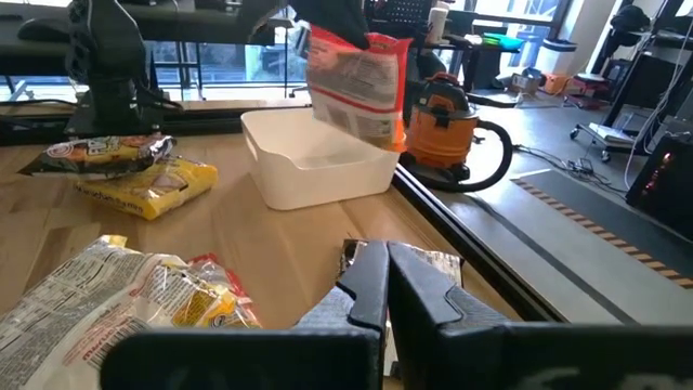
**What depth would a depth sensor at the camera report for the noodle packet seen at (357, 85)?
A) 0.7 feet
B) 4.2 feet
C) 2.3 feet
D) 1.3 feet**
D)

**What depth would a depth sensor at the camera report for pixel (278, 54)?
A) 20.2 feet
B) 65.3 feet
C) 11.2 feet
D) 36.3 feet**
C)

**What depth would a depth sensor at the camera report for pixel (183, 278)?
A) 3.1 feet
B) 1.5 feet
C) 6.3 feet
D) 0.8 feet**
D)

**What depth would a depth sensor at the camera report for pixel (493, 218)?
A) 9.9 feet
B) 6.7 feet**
B)

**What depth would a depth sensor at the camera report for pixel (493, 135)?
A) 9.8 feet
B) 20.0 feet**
A)

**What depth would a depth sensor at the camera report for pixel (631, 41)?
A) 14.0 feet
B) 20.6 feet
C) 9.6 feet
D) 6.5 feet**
C)

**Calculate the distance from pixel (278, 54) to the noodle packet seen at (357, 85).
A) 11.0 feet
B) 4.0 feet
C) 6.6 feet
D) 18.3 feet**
A)

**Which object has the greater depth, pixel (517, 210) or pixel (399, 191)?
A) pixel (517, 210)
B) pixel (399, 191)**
A)

